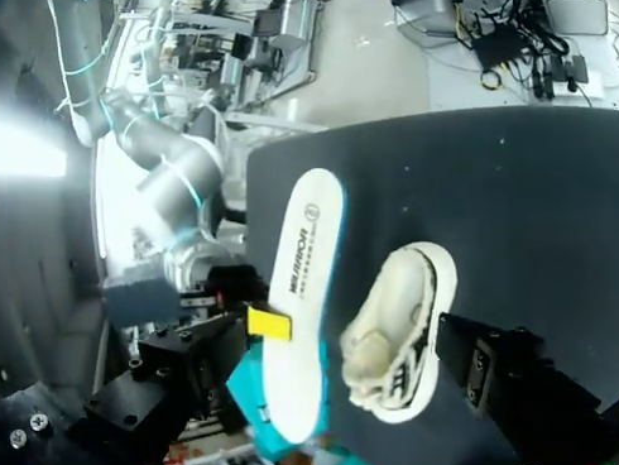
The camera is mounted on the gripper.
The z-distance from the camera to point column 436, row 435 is 0.3 m.
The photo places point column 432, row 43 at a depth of 0.8 m.
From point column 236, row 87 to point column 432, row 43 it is 2.7 m.
